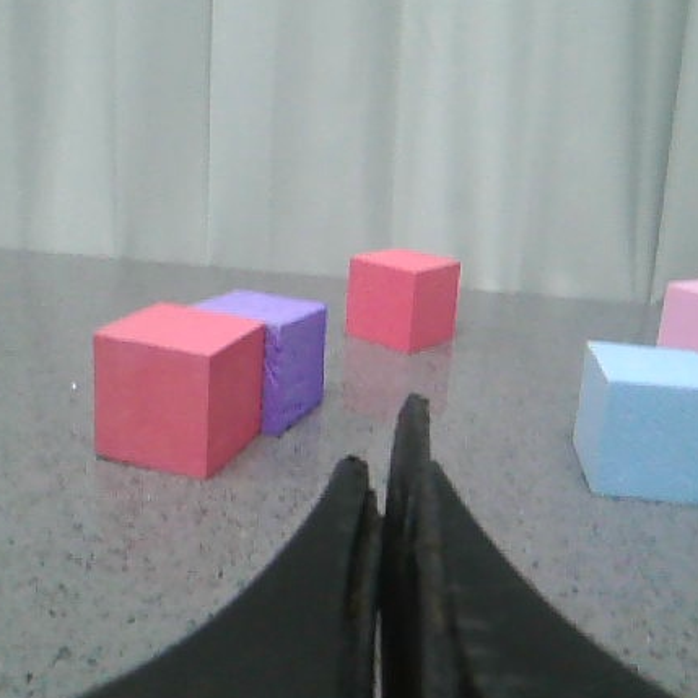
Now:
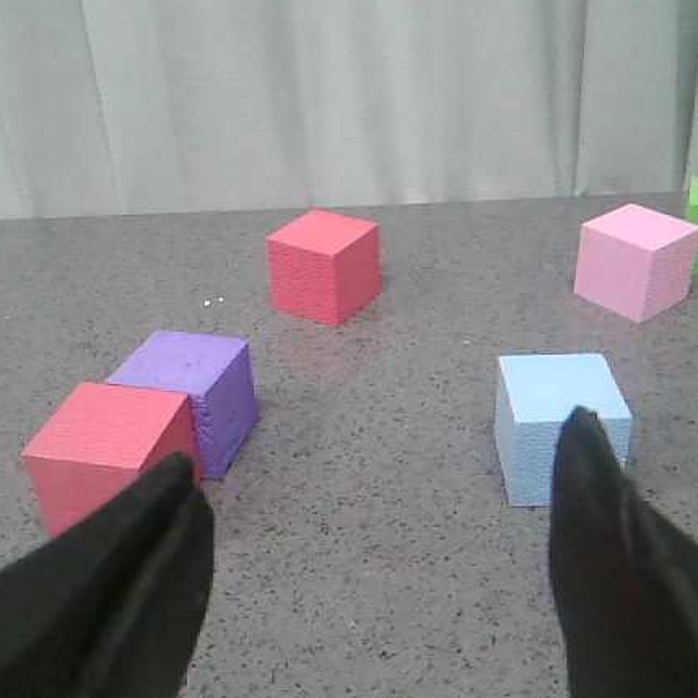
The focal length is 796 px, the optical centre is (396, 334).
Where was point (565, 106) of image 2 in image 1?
[647, 212]
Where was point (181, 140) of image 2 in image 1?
[275, 200]
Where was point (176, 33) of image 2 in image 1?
[291, 100]
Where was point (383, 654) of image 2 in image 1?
hidden
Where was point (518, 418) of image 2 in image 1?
[611, 378]
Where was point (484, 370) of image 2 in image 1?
[560, 399]
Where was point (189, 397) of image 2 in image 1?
[265, 326]
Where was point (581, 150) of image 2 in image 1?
[660, 257]
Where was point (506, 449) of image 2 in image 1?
[592, 430]
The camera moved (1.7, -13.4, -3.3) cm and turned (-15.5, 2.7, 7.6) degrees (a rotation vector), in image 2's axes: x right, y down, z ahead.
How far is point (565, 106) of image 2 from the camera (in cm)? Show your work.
Match in image 1: (647, 212)
Lens distortion: small
Without the rotation = (647, 212) rotated by (15.5, -2.7, -7.6) degrees = (592, -53)
Parallax in y = -53 - 106 = -159 px
Pixels from centre = -53 - 334 = -387 px
Depth = (focal length * move down - pixels from centre * move ahead) / parallax = (796 * (-13.4) - (-387) * (-3.3)) / (-159) = (-10666.4 - 1277.1) / (-159) = -11943.5 / (-159) = 75.1 cm
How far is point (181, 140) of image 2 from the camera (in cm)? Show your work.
Match in image 1: (275, 200)
Lens distortion: small
Without the rotation = (275, 200) rotated by (15.5, -2.7, -7.6) degrees = (191, -18)
Parallax in y = -18 - 140 = -158 px
Pixels from centre = -18 - 334 = -352 px
Depth = (focal length * move down - pixels from centre * move ahead) / parallax = (796 * (-13.4) - (-352) * (-3.3)) / (-158) = (-10666.4 - 1161.6) / (-158) = -11828 / (-158) = 74.9 cm
